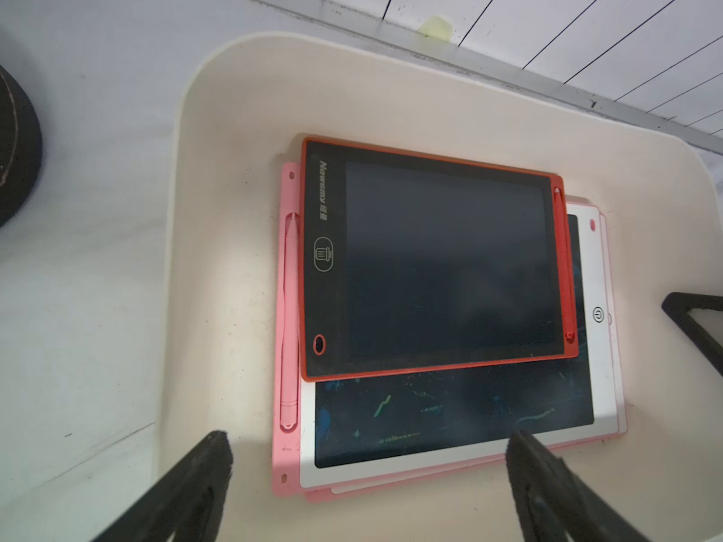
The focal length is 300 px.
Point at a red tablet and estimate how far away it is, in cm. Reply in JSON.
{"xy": [435, 266], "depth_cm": 21.4}
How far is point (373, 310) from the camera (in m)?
0.197
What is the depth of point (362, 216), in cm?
20.1
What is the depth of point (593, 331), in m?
0.258
